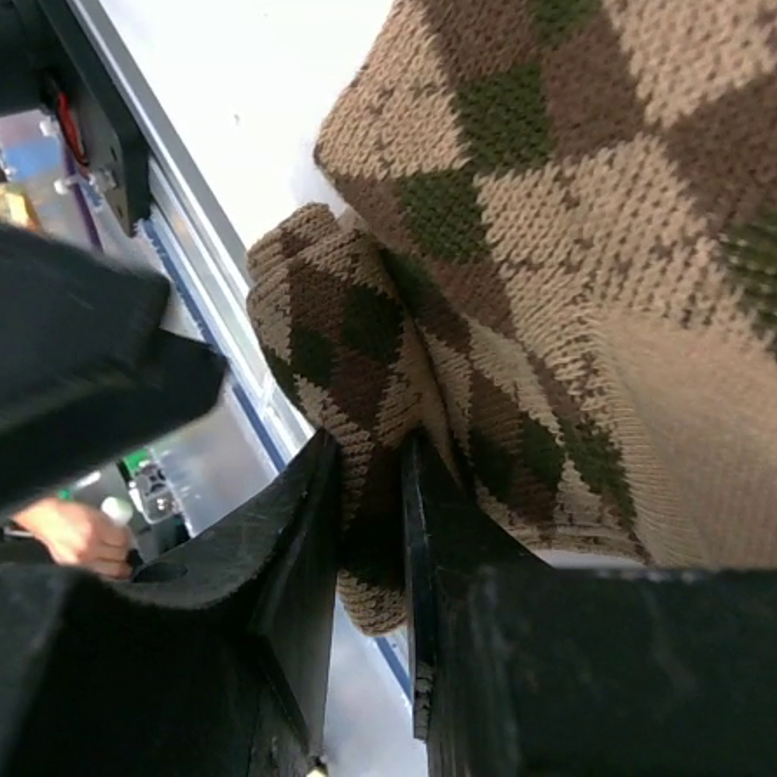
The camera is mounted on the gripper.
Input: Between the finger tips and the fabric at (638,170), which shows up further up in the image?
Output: The fabric at (638,170)
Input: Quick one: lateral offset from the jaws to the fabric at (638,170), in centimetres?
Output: Right 3.1 centimetres
